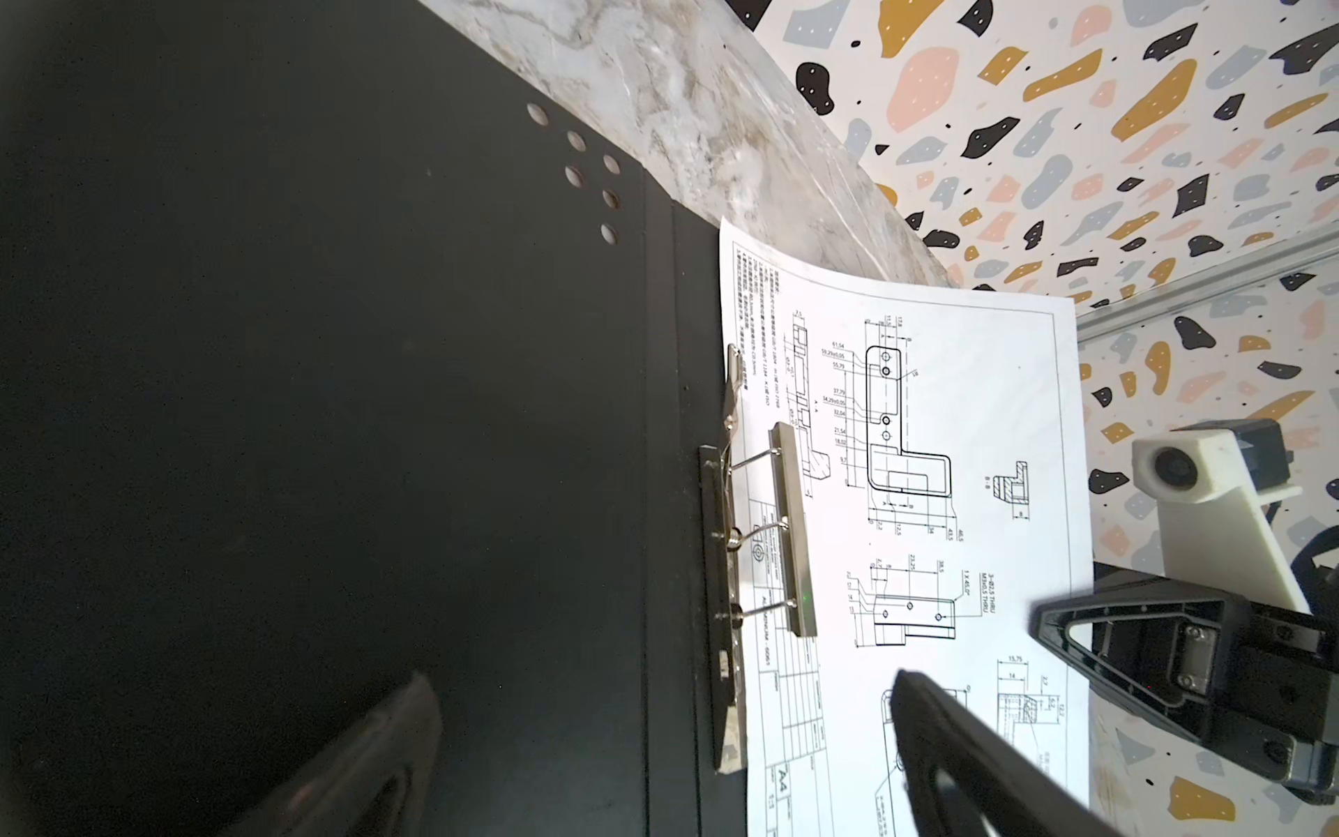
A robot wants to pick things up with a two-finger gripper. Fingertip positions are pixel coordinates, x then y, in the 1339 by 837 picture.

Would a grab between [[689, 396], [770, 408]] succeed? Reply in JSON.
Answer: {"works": false, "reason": "slips"}

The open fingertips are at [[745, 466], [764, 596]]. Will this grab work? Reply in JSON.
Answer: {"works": false, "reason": "too_narrow"}

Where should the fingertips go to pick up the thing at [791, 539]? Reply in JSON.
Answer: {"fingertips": [[734, 409], [776, 664]]}

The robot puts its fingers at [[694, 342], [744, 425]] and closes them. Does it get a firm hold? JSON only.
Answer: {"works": false, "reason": "blocked"}

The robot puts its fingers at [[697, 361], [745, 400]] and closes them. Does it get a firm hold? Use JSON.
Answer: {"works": true}

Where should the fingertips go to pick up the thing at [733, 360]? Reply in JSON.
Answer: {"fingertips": [[689, 384], [748, 389]]}

